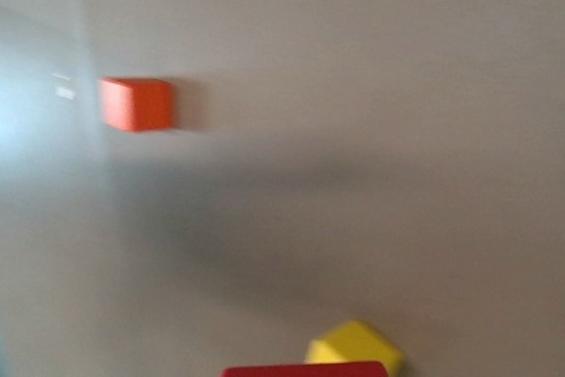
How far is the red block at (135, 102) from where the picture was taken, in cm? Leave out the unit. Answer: 52.2
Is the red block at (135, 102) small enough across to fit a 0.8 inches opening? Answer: No
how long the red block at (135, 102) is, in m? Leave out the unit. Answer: 0.074
